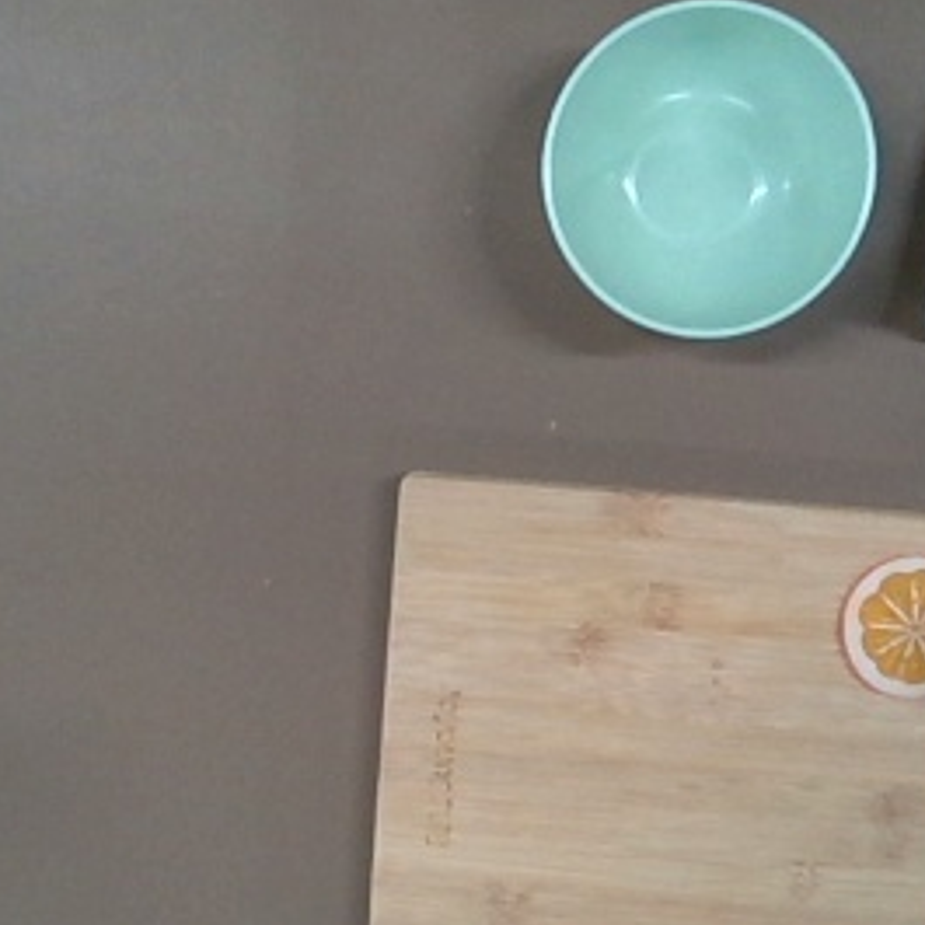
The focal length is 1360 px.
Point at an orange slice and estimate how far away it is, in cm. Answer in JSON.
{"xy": [912, 619], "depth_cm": 54.4}
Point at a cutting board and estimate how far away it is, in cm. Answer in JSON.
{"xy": [650, 794], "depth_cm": 56.3}
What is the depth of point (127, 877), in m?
0.591
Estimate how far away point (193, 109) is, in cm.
54.8
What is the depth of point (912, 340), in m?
0.547
